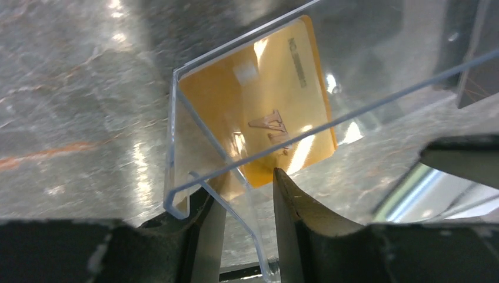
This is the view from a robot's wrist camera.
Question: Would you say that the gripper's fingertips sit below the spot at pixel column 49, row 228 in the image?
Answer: No

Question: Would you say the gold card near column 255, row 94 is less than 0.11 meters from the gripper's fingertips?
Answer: Yes

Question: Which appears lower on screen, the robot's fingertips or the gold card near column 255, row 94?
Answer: The robot's fingertips

